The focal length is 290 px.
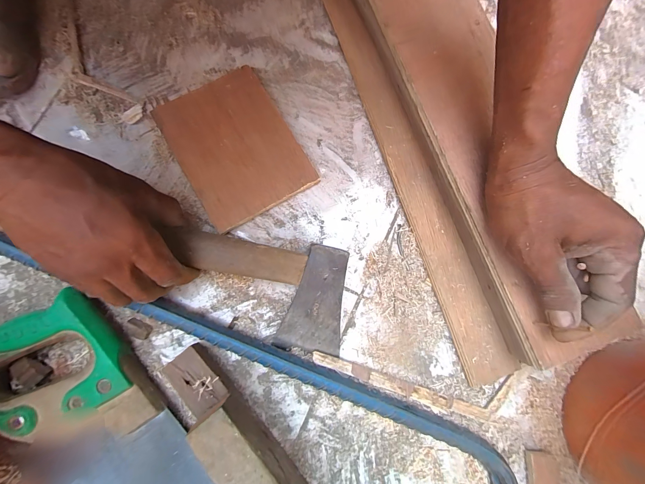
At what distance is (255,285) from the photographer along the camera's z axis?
0.292 m

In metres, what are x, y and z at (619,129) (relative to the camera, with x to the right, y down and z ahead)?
(0.345, -0.130, 0.330)

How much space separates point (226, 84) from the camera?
0.314m

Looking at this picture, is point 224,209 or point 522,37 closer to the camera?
point 522,37

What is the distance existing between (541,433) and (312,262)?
0.274 metres

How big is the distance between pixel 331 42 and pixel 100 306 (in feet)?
1.252

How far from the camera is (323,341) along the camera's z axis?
276mm

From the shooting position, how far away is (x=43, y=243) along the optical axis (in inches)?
7.47

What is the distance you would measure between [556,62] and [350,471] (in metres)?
0.351

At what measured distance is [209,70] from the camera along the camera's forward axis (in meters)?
0.329

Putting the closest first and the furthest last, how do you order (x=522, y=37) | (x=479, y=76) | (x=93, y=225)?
(x=522, y=37)
(x=93, y=225)
(x=479, y=76)

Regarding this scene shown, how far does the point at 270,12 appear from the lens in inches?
13.56

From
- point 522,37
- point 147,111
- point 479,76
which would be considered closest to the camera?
point 522,37

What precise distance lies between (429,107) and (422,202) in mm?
89

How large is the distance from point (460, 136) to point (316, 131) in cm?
14.8

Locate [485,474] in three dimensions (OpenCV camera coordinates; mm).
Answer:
(150, 213, 261)

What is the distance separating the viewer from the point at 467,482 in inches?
10.38

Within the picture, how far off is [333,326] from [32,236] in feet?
0.771

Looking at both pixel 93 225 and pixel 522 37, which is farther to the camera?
pixel 93 225

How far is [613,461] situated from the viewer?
0.208m

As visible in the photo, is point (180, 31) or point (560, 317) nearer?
point (560, 317)

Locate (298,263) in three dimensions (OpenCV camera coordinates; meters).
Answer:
(-0.023, 0.021, 0.272)

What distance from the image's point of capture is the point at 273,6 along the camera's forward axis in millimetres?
346
